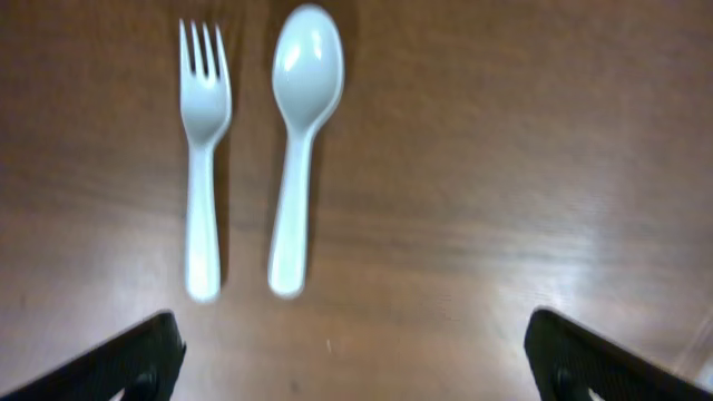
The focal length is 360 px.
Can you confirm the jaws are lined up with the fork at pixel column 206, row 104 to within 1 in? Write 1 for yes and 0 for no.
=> 0
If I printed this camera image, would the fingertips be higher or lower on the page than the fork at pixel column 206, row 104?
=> lower
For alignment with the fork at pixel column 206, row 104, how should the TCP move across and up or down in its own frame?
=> left by 3.0 in and up by 1.4 in
